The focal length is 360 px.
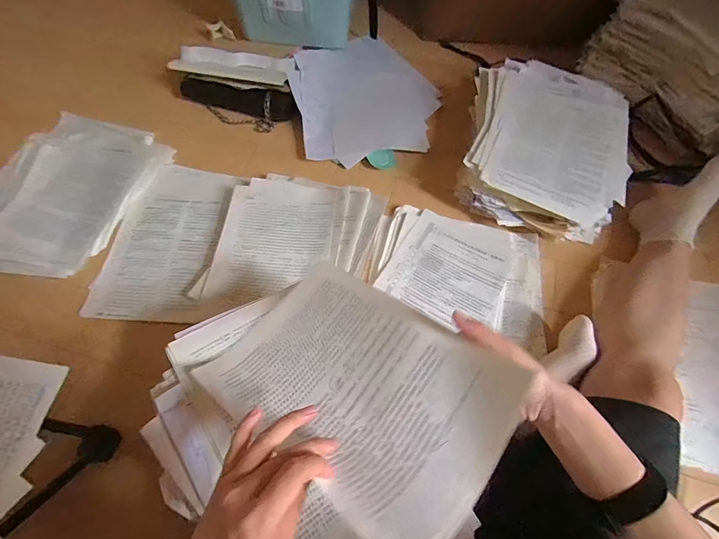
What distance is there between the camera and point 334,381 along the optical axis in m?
0.35

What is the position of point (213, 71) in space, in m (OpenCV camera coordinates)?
(-0.312, -0.424, 0.773)

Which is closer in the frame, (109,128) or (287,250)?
(287,250)

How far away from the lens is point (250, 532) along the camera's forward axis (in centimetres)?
22.5

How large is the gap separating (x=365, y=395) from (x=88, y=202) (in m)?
0.64

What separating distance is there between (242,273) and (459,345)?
0.40 m

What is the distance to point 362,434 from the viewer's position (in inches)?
12.39

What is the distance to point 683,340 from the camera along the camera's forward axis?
55.4 cm

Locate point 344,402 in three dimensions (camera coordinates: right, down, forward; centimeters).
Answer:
(-1.4, 12.4, 33.6)

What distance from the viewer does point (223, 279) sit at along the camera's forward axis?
594mm

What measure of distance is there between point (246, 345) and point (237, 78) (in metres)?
0.64

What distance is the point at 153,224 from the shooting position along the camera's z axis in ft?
2.19

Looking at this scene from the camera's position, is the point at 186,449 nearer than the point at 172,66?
Yes

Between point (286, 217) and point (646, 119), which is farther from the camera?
point (646, 119)

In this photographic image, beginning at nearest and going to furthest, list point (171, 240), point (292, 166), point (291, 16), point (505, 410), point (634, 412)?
point (505, 410) → point (634, 412) → point (171, 240) → point (292, 166) → point (291, 16)

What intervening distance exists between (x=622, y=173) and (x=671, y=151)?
10.21 inches

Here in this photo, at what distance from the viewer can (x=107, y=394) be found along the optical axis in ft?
1.71

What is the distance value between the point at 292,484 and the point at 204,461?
157 mm

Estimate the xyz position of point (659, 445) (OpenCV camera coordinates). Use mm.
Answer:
(353, 207, 425)

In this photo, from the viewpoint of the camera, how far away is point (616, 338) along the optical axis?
20.38 inches

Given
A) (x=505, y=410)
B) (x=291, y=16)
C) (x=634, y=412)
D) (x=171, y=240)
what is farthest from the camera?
(x=291, y=16)

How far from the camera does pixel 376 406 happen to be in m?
0.33

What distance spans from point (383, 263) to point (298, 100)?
0.41m
